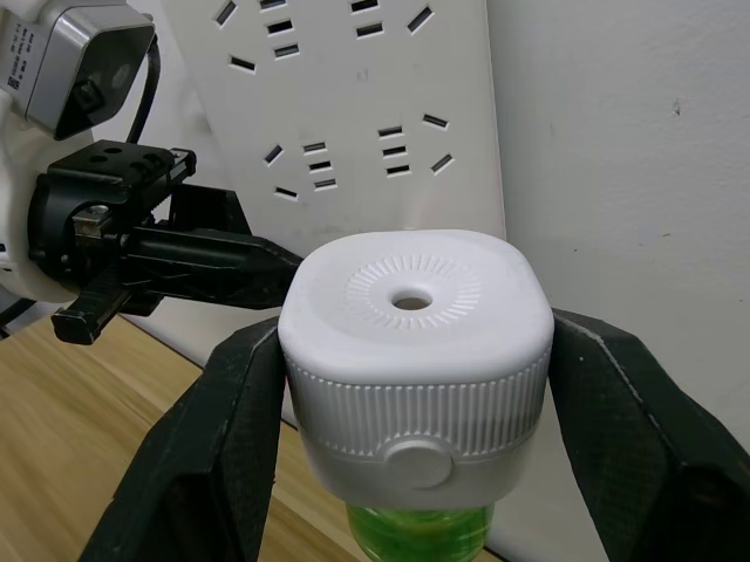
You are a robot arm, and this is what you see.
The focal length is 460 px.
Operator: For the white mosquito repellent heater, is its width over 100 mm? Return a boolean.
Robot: False
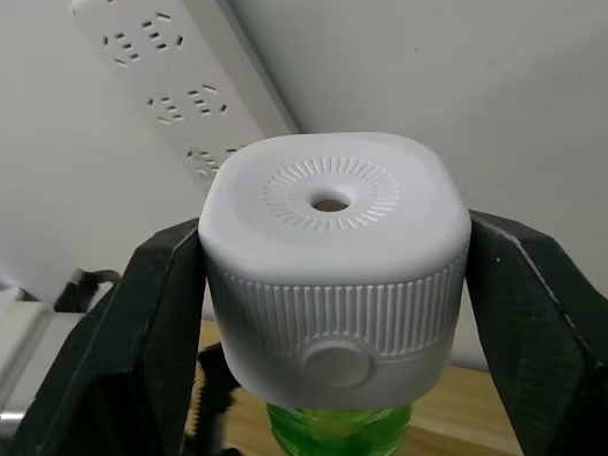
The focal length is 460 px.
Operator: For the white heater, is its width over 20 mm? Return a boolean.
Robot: True
